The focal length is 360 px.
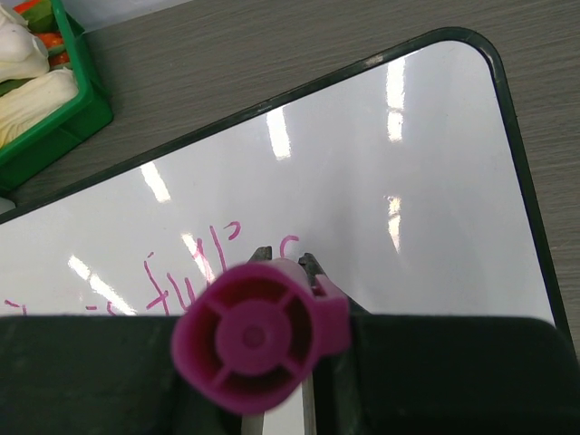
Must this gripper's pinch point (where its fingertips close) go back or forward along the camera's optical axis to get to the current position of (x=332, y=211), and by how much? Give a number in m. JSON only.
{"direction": "forward", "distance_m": 0.035}

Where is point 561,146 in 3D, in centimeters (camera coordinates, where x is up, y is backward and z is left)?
(6.2, -30.7, -23.6)

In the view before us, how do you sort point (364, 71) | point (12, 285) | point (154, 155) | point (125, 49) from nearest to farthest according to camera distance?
point (364, 71) < point (154, 155) < point (12, 285) < point (125, 49)

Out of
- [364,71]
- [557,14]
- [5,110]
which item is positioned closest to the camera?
[364,71]

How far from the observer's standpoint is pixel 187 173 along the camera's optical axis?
190mm

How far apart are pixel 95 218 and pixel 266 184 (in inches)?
4.13

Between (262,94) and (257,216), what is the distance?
0.265 meters

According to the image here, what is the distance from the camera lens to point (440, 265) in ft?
0.604

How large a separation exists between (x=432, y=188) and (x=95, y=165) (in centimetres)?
43.2

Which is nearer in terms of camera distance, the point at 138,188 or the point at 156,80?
the point at 138,188

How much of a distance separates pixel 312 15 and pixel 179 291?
14.75 inches

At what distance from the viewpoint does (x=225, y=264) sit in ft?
0.658

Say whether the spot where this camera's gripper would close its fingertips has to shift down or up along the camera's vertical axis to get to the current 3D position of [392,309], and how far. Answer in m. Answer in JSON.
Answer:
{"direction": "down", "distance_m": 0.033}

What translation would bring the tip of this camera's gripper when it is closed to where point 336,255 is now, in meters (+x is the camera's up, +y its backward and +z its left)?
(-0.002, -0.041, -0.027)

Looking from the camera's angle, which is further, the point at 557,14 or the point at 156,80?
the point at 156,80

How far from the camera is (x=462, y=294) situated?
187 mm

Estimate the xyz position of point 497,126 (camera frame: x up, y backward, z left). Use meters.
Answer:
(0.042, -0.164, -0.096)

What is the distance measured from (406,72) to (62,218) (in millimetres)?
206

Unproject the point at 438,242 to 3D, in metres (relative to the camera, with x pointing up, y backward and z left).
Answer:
(-0.013, -0.181, -0.075)

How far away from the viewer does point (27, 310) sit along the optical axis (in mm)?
230

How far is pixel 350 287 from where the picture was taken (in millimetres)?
194

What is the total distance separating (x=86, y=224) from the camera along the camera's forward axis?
0.680 ft

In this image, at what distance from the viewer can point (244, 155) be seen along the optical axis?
183mm

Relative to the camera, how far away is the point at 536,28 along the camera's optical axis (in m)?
0.345

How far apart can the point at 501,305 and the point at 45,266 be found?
0.876 feet

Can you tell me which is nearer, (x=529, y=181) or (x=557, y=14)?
(x=529, y=181)

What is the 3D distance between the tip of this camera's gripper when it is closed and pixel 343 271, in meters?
0.054
